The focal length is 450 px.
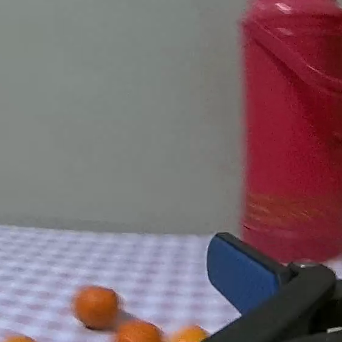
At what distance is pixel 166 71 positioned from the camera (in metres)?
0.653

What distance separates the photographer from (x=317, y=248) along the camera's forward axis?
0.510 meters

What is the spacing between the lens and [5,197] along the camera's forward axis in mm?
706

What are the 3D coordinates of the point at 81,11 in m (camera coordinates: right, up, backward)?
(-0.131, 0.244, -0.655)

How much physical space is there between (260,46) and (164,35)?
190mm

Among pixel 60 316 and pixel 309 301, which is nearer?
pixel 309 301

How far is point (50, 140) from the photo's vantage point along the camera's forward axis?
0.686m

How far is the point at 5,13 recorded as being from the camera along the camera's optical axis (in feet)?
2.194

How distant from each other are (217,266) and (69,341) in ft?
0.825

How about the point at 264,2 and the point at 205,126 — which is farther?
the point at 205,126

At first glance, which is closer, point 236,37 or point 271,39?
point 271,39

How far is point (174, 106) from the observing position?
25.92 inches

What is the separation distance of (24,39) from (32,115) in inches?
4.90

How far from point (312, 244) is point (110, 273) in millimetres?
234

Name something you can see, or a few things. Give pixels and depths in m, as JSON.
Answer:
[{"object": "loose oranges", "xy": [96, 306], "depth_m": 0.354}, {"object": "thermos", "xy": [299, 111], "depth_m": 0.493}]

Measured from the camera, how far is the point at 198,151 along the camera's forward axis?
2.177 feet

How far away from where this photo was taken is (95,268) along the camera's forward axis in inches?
20.06

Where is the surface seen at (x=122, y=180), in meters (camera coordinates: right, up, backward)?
(-0.072, -0.015, -0.681)
